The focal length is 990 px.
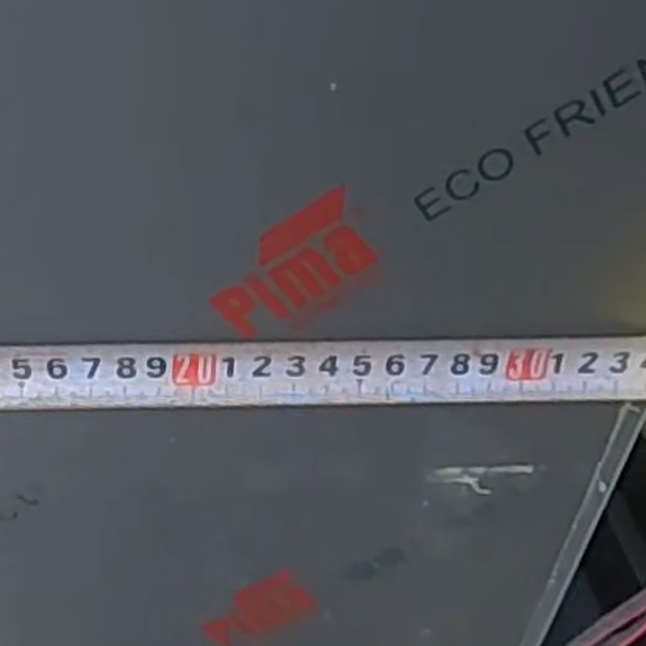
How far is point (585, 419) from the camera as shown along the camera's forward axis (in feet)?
1.093

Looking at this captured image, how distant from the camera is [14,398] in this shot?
28.2cm

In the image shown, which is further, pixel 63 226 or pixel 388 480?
pixel 388 480

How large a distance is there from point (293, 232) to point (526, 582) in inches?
7.66

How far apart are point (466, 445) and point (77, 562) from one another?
142mm

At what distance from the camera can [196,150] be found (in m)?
0.275

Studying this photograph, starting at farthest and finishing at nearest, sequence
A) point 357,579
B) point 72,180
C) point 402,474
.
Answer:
point 357,579
point 402,474
point 72,180

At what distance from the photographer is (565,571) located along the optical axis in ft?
1.262

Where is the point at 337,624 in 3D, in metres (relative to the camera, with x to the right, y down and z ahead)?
(0.005, 0.120, 0.388)

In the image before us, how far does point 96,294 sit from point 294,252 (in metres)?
0.057

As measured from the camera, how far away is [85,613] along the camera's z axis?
0.360 meters

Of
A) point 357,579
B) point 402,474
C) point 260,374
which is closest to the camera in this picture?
point 260,374

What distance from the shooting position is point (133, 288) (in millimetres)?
279

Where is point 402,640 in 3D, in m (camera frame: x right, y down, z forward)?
(0.032, 0.130, 0.401)

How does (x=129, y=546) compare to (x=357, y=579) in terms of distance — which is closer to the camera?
(x=129, y=546)

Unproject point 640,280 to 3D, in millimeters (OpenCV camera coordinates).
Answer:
(90, -11, 297)

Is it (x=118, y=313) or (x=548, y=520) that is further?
(x=548, y=520)

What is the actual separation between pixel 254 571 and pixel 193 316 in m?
0.119

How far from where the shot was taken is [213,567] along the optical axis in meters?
0.349

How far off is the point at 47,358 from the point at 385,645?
20.1 centimetres

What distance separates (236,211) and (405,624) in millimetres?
198

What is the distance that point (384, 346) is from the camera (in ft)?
0.982

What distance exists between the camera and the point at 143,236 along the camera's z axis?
275 mm
